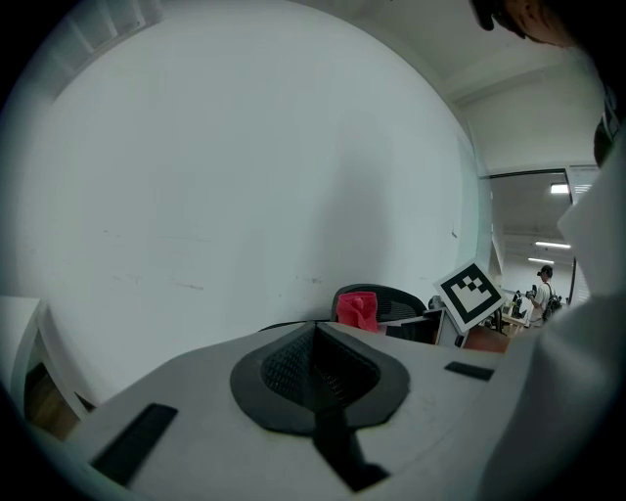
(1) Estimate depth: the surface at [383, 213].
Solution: 42.7 cm.
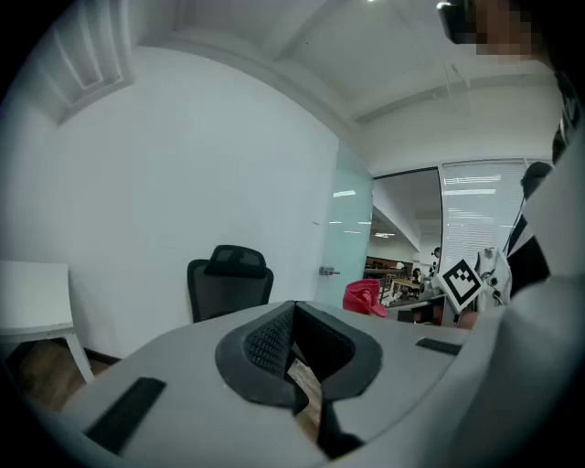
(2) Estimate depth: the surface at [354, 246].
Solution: 150.4 cm.
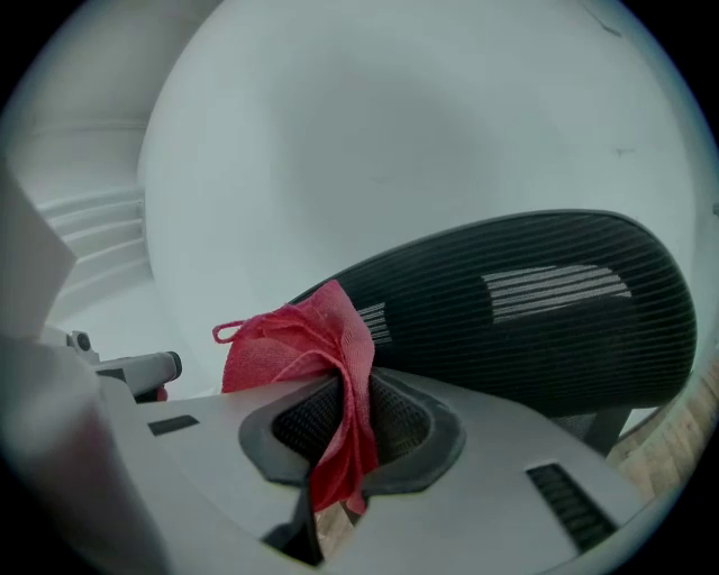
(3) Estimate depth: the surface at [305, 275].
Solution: 26.3 cm.
